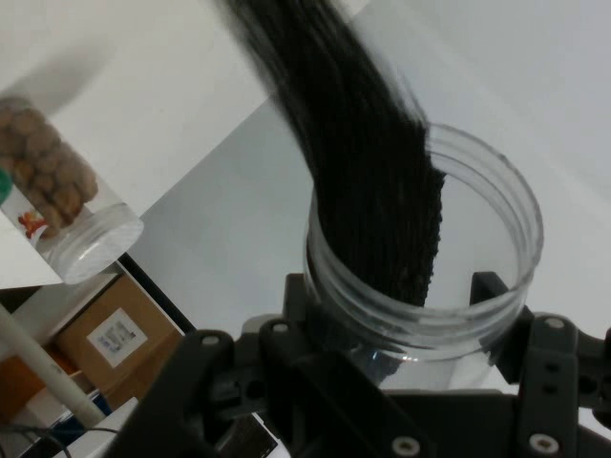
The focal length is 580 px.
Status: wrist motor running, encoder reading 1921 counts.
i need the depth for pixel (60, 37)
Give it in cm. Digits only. 38.4
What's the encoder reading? 1921 counts
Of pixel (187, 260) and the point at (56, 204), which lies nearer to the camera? point at (56, 204)
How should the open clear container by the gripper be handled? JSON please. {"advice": "Grip it gently around the side and keep it upright, so the thin clear wall isn't squeezed and nothing spills."}
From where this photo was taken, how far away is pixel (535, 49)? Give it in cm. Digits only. 87.9
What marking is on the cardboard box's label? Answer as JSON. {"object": "cardboard box label", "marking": "barcode"}
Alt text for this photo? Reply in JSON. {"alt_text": "Wrist-camera view of black bristles or strands dipping into an open clear container near black gripper parts, with a container of brown lumps to the left."}
